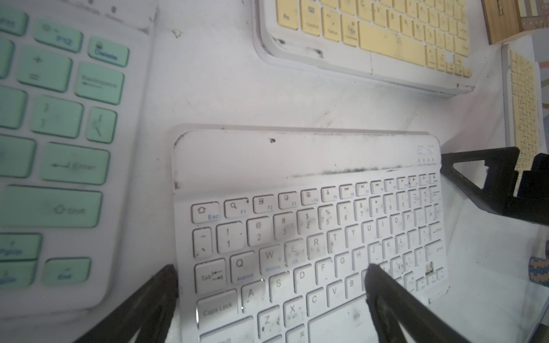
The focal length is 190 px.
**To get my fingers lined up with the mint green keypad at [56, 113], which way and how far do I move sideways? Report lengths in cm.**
8.8cm left

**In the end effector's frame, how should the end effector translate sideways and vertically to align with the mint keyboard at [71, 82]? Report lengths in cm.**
8.5cm left; 8.1cm up

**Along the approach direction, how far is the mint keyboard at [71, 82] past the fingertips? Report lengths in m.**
about 0.025m

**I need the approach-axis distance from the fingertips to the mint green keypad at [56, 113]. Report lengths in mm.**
about 17mm

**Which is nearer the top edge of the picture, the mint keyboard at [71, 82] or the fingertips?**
the mint keyboard at [71, 82]

